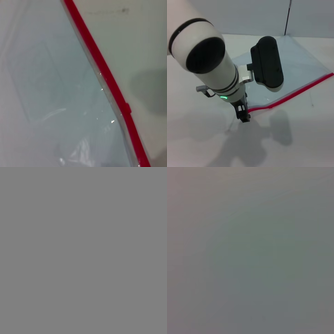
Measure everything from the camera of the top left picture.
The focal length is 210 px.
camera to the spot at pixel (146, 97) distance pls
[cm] 23.6 cm from the camera.
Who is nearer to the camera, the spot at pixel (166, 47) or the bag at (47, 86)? Closer: the spot at pixel (166, 47)
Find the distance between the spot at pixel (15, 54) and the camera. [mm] I'd say 305 mm.
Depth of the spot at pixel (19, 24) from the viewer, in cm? Roughly 31.2 cm from the viewpoint.
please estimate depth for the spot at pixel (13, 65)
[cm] Approximately 30.3 cm.
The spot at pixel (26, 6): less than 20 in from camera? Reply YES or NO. YES
